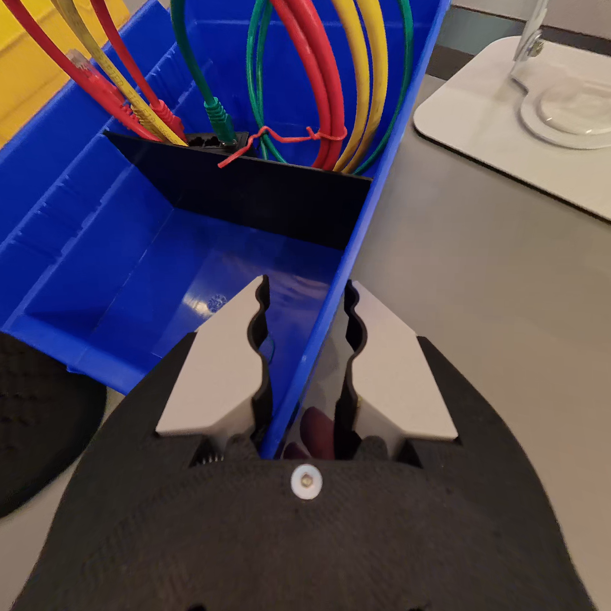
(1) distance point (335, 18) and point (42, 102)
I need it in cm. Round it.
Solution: around 34 cm
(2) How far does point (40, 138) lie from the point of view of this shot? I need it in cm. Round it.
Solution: around 16 cm
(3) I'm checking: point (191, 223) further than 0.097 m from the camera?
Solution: yes
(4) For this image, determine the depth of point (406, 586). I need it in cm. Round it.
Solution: around 4 cm
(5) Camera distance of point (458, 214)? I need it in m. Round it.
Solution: around 0.21 m
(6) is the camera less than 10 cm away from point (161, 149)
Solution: no
